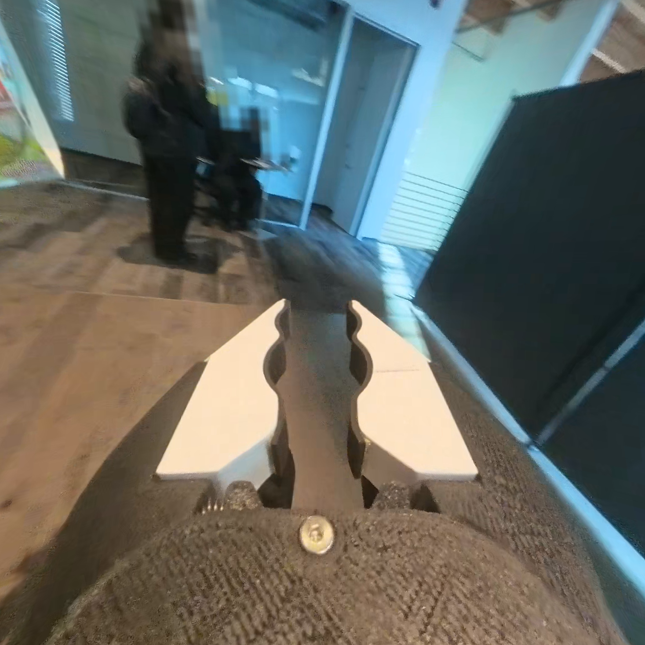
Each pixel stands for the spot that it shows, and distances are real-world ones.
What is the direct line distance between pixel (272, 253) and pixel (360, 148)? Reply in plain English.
roughly 2.75 m

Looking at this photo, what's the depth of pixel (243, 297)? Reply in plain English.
I'd say 2.26 m.

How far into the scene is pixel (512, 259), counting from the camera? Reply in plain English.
1.92 m, roughly.

